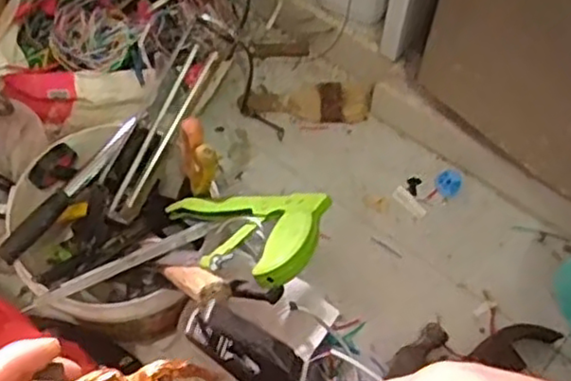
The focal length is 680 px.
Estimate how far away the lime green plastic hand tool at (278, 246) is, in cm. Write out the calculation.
Edges: (166, 212), (329, 206)
True size across the view ~ 15.8 cm
Size in the image = sqrt((329 - 166)**2 + (212 - 206)**2) = 163 px
Distance = focal length * true size / size in the image = 680 * 15.8 / 163 = 65.9 cm
